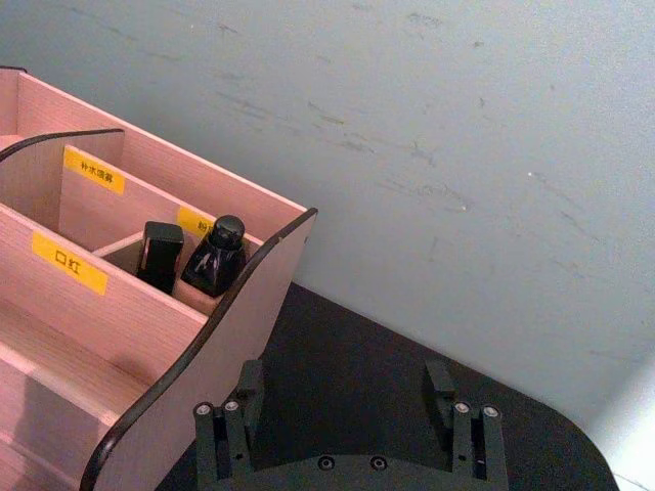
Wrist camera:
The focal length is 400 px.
**Question:** Quick sanity check: point (602, 150) more than 30 inches out from the camera?
A: No
B: Yes
**Answer:** A

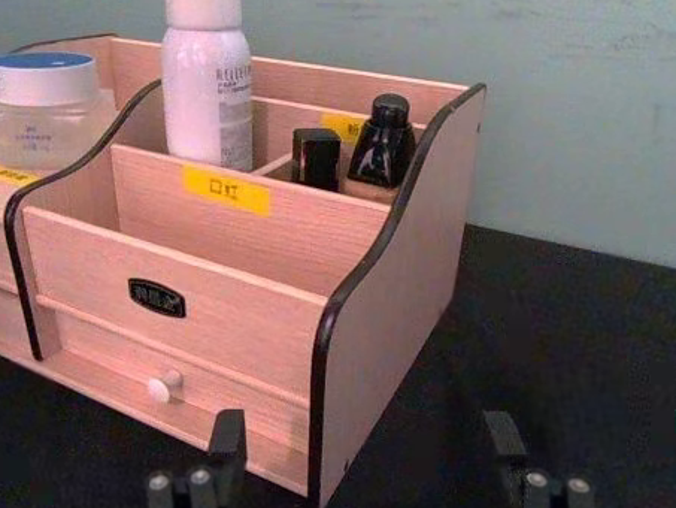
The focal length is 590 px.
**Question:** Quick sanity check: point (633, 483) more than 24 inches out from the camera?
A: No
B: Yes
**Answer:** A

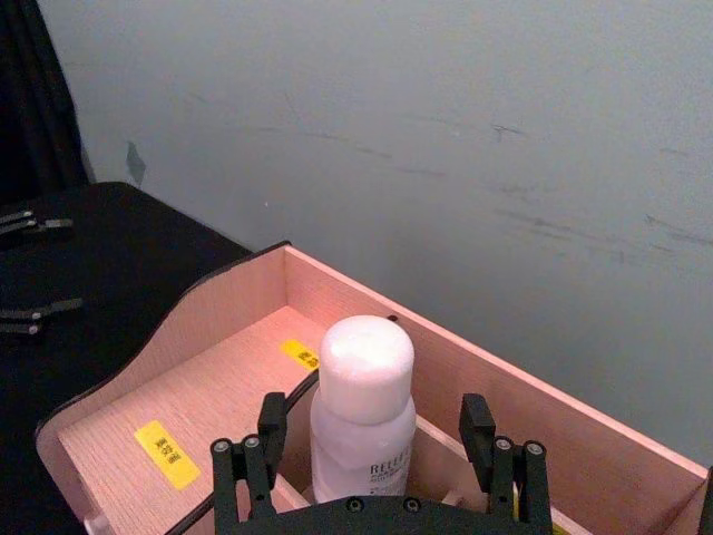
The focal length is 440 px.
**Question:** Quick sanity check: point (374, 451) more than 10 inches out from the camera?
A: No
B: Yes
**Answer:** A

